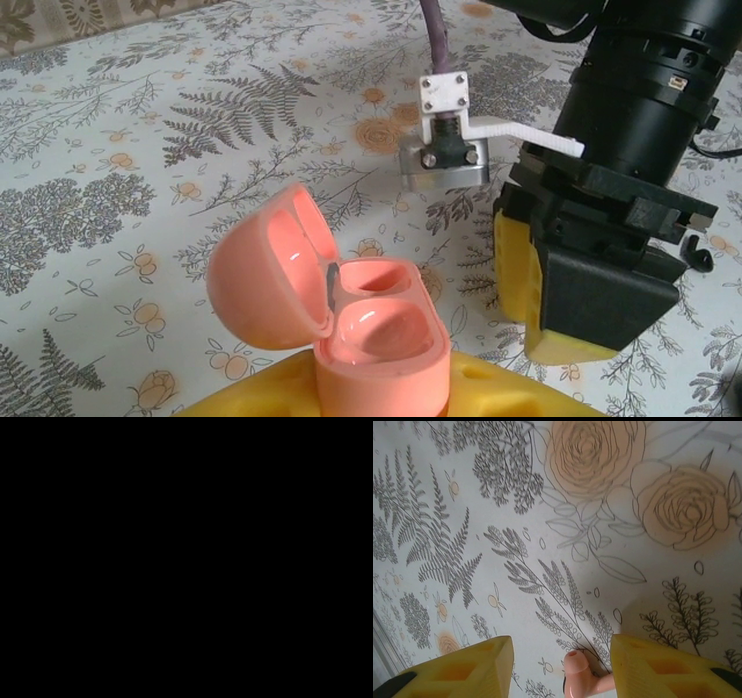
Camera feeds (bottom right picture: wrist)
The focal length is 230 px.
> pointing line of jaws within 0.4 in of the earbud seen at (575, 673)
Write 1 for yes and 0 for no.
0
